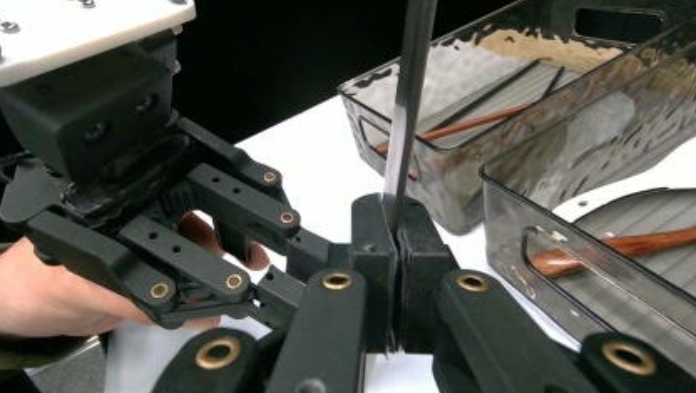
Q: Looking at this photo, what's the depth of the knife at pixel <409, 102>?
A: Somewhere near 2.9 inches.
Q: Please tell me the depth of the spot at <241, 283> as seen from the camera.
A: About 4.7 inches from the camera.
Q: Need depth of the spot at <457, 106> from the camera.
A: It's 15.4 inches away.
Q: Please tell me the depth of the spot at <653, 335> as seen from the camera.
A: It's roughly 7.1 inches from the lens.
